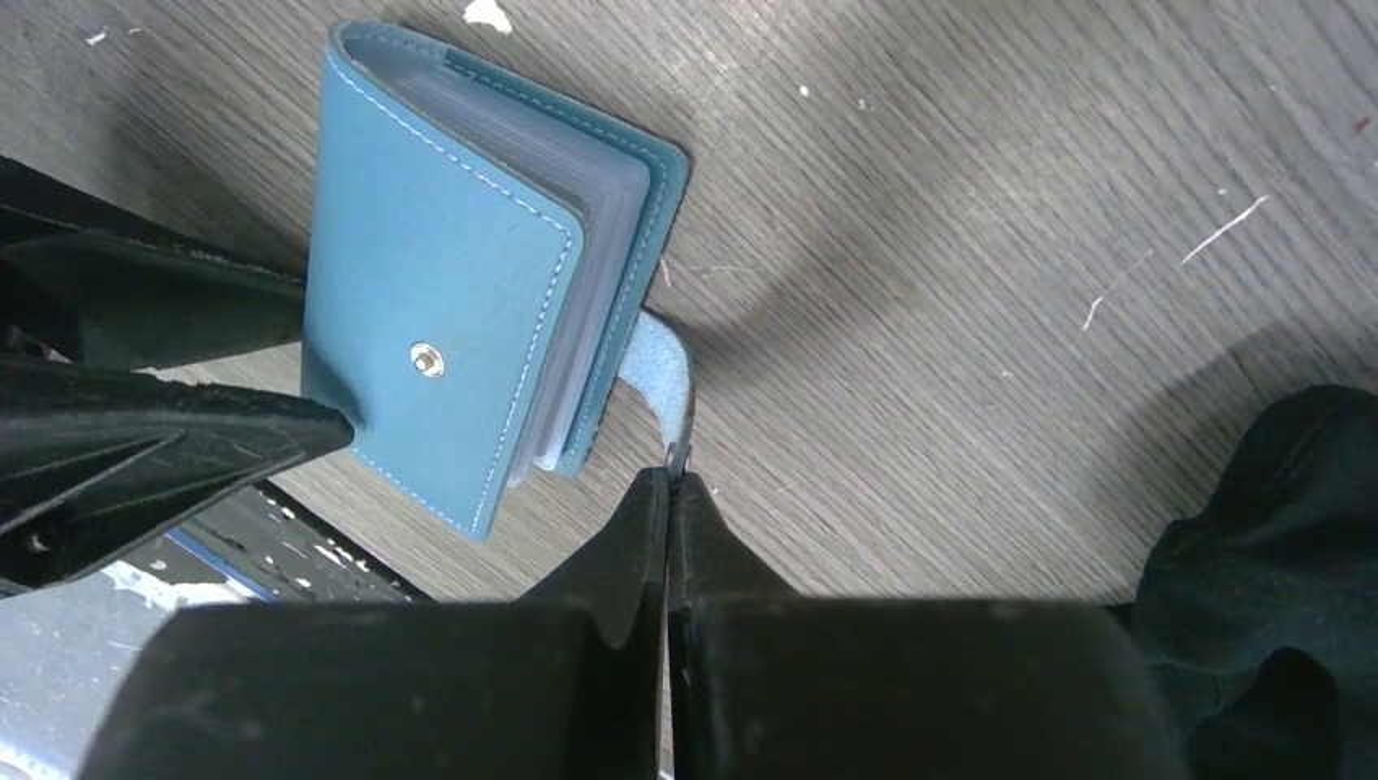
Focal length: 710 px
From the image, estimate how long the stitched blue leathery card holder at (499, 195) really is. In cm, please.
10.9 cm

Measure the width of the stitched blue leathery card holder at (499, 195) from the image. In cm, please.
7.6 cm

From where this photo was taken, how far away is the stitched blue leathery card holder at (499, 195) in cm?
12.6 cm

